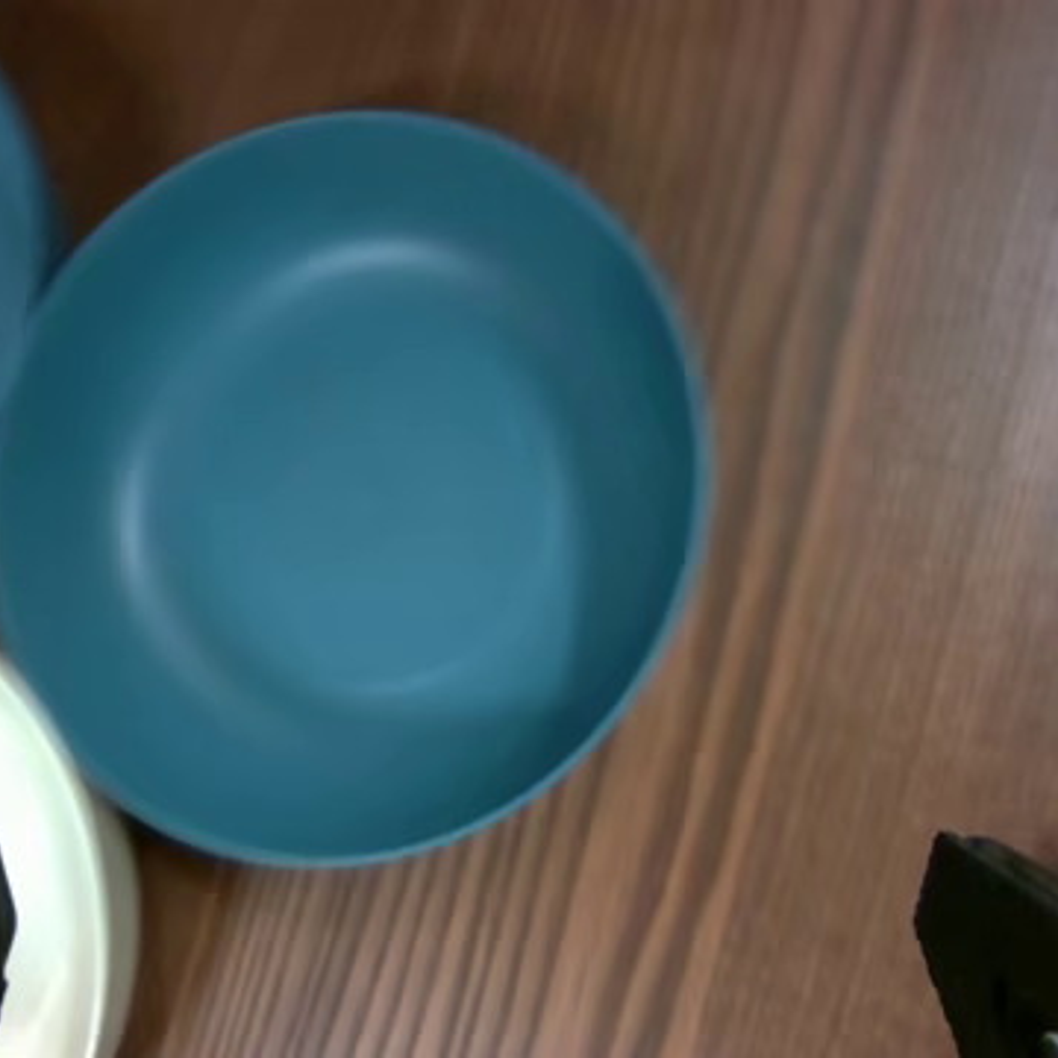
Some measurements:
### I'd like to know the width of the blue bowl @ (342,459).
19.9 centimetres

### what is distance of the blue bowl @ (342,459) to the camera
29.5 centimetres

